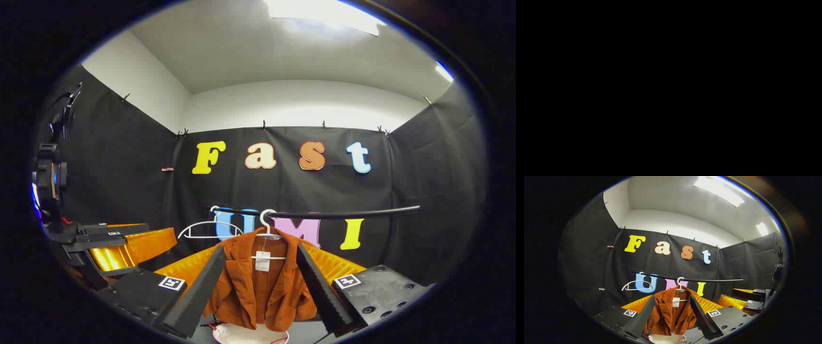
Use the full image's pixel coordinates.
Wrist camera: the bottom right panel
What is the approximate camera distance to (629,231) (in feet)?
3.518

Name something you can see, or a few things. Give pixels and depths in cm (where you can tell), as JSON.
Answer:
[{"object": "white laundry hamper", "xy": [666, 338]}, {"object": "black rail", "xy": [701, 280], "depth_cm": 41.8}, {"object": "empty white hanger", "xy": [637, 285]}, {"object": "rust-orange corduroy jacket", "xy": [669, 313], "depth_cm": 36.3}]

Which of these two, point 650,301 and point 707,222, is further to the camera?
point 707,222

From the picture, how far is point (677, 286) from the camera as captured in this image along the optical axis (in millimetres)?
460

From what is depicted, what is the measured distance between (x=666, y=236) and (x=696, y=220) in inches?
66.48

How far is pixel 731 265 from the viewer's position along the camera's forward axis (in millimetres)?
895

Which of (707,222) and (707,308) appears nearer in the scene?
(707,308)

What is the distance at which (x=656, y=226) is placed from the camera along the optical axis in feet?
5.938

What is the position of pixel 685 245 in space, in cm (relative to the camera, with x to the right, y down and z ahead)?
(20.4, -28.0, 118.3)

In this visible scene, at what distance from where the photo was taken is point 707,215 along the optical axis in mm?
1878

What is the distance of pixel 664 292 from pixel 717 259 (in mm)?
1058

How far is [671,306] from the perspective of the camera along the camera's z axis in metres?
0.391

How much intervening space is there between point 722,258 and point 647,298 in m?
1.255

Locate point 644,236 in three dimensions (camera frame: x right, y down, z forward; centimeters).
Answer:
(-45.4, -44.4, 108.8)

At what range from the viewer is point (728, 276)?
86.4 cm

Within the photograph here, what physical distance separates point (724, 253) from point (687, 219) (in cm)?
180.3

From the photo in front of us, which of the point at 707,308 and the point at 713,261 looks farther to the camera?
the point at 713,261

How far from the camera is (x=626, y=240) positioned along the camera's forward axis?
100.0 centimetres
